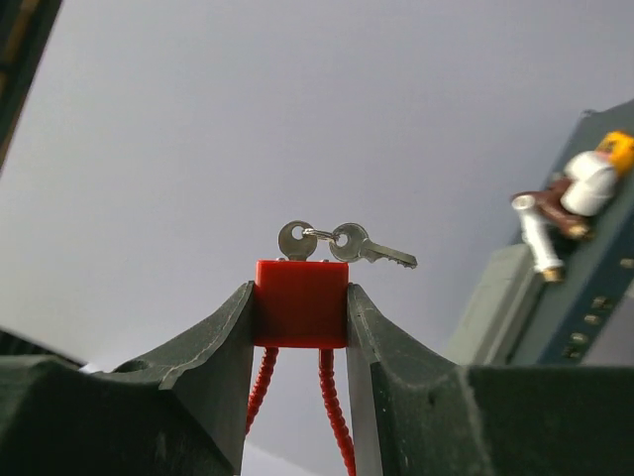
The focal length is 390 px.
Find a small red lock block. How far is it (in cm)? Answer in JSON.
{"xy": [300, 295], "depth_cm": 13.6}
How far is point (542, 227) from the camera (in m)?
0.476
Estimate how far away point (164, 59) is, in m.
0.694
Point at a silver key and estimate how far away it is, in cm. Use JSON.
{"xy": [295, 248], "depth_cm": 14.5}
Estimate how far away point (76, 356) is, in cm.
76.3
